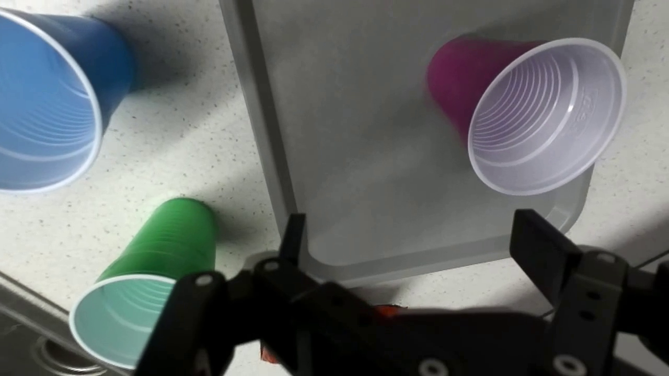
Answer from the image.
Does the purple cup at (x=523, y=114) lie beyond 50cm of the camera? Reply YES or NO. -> NO
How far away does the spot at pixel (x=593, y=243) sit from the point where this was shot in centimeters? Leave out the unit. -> 44.0
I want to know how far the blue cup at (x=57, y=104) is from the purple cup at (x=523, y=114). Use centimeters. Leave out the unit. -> 32.9
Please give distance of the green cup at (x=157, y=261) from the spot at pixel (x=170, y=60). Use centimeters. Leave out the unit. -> 14.8
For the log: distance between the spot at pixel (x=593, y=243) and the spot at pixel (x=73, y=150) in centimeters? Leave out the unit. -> 50.7
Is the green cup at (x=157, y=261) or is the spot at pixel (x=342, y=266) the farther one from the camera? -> spot at pixel (x=342, y=266)
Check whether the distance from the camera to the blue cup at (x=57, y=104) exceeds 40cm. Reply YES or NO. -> NO
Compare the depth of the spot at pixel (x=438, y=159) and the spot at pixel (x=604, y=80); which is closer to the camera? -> spot at pixel (x=604, y=80)
